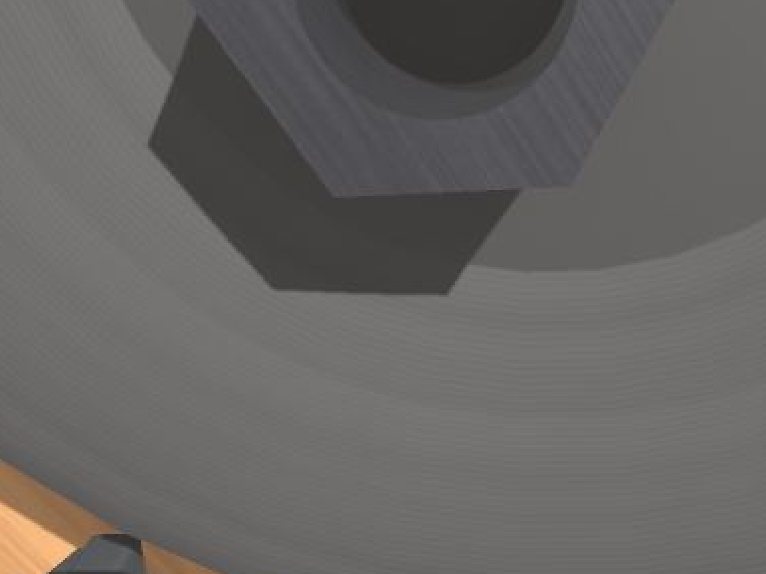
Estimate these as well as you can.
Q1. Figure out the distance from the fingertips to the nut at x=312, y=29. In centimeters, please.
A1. About 7.4 cm from the nut at x=312, y=29.

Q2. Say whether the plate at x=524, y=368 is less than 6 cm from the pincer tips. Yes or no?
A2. Yes.

